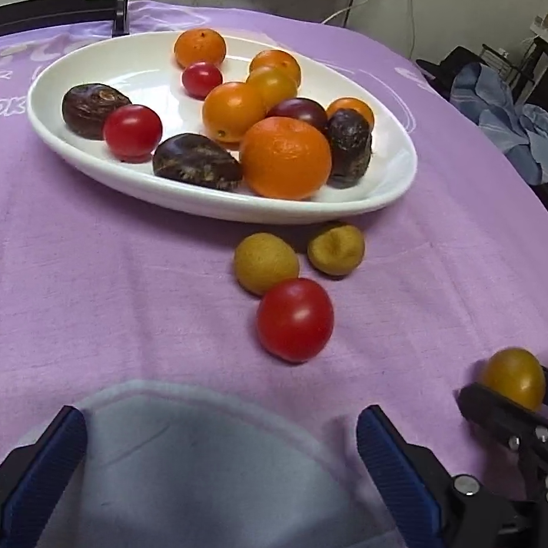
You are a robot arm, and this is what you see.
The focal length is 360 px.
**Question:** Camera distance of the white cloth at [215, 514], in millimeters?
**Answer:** Close to 106 mm.

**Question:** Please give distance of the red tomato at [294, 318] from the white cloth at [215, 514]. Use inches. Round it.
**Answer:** 3 in or so.

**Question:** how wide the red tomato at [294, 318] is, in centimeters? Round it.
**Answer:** That'd be about 3 cm.

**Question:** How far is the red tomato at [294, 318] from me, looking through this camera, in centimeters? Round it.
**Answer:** Its depth is about 12 cm.

